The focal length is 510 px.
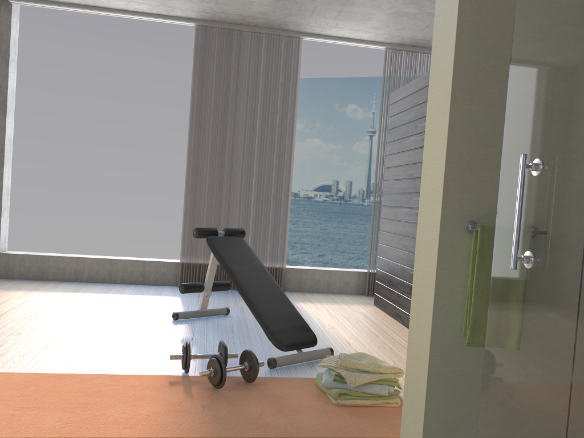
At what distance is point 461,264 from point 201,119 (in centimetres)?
395

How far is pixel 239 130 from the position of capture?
5.31m

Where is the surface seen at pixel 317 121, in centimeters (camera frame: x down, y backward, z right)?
(-696, -3601, 185)

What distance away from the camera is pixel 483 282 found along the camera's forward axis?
1.75 metres

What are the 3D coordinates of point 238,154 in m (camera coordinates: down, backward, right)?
(-0.67, -5.32, -0.56)

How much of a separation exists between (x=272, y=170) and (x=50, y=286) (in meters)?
2.49

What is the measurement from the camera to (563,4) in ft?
4.10

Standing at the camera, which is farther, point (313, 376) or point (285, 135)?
point (285, 135)

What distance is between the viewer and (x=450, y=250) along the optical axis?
1.80m

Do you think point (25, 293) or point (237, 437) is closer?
point (237, 437)

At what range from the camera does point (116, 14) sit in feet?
16.6

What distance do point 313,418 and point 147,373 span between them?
3.26 ft

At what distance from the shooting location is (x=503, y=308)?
55.7 inches

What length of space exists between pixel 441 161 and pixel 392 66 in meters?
4.03

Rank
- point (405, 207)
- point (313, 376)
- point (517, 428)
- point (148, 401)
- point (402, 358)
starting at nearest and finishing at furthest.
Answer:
point (517, 428) < point (148, 401) < point (313, 376) < point (402, 358) < point (405, 207)

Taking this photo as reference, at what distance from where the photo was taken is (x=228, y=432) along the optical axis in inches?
84.6

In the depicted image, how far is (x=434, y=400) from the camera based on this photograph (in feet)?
5.96

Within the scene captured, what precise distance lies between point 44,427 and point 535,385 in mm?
1863

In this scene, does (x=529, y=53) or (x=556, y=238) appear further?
(x=529, y=53)

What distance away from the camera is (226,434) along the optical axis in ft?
6.97

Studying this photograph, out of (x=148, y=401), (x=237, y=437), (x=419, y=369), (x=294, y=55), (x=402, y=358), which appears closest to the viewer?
(x=419, y=369)

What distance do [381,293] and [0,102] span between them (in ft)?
13.8

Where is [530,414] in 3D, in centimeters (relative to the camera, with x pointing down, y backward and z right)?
(49, -127, 60)
